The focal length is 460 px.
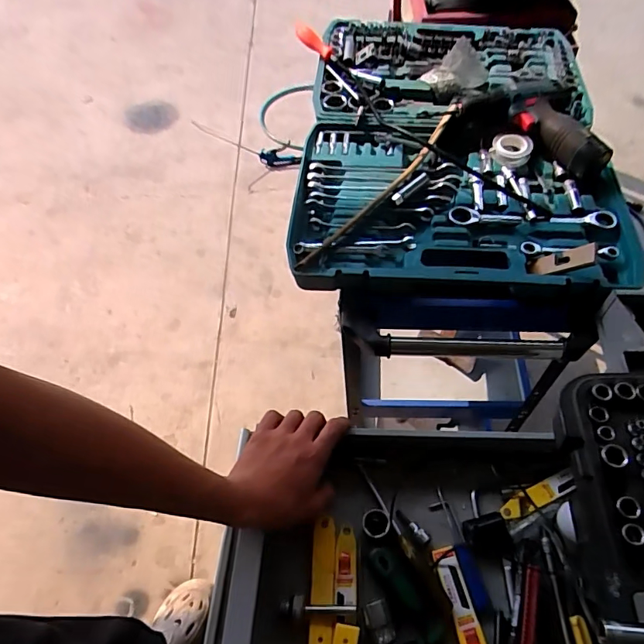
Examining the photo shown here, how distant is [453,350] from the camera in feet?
1.881

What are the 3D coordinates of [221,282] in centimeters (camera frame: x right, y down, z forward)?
(-32.1, -12.5, 155.5)

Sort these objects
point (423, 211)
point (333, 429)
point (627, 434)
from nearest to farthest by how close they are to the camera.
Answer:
point (627, 434) < point (333, 429) < point (423, 211)

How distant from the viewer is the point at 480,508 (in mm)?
493

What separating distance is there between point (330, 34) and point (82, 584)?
128.5cm

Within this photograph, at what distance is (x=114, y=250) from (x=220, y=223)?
14.21 inches

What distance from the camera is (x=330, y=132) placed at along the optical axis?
75.5 centimetres

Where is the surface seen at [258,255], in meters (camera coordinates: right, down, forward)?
(-0.212, -0.220, 1.623)

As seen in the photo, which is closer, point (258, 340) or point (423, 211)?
point (423, 211)

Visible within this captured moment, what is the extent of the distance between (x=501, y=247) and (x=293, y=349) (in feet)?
2.842

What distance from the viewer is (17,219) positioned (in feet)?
5.698

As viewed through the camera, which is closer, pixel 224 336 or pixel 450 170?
pixel 450 170

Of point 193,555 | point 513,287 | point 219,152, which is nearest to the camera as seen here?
point 513,287

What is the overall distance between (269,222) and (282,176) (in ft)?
0.682

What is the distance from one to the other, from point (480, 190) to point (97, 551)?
1.132 meters

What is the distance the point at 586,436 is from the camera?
364 mm

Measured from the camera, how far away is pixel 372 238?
2.095ft

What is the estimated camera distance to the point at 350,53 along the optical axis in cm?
89.0

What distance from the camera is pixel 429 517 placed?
1.606 feet

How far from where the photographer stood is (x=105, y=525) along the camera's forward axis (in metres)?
1.093

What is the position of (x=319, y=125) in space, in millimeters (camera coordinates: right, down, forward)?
(-2, -308, 763)

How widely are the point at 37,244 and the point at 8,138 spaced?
0.550m

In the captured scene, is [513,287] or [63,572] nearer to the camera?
[513,287]
